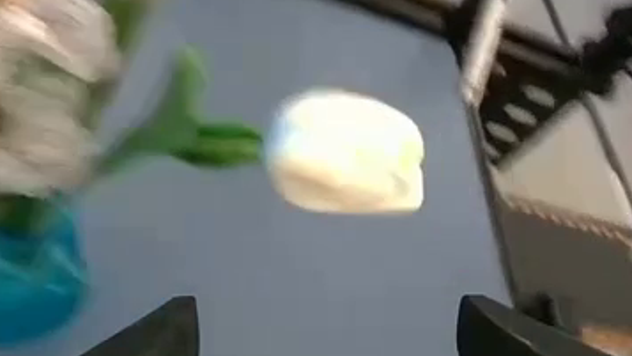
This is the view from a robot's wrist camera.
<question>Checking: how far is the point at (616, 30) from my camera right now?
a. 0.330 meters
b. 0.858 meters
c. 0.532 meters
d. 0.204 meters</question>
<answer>b. 0.858 meters</answer>
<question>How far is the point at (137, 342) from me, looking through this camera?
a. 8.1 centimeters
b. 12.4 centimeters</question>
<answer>a. 8.1 centimeters</answer>
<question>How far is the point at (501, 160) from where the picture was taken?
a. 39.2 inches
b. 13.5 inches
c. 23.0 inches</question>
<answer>a. 39.2 inches</answer>
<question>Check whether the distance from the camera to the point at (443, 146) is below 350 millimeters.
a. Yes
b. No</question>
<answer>b. No</answer>
